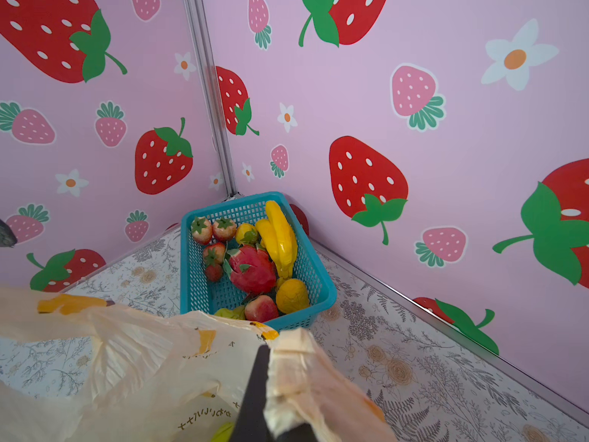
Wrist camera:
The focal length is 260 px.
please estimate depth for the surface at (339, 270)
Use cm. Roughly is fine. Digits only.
61
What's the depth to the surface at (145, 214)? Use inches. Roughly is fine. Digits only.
28
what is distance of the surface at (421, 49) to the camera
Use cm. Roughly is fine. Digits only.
37
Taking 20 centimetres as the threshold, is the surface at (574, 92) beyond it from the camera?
Yes.
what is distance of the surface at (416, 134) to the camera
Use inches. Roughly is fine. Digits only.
17
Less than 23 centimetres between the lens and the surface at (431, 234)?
No.
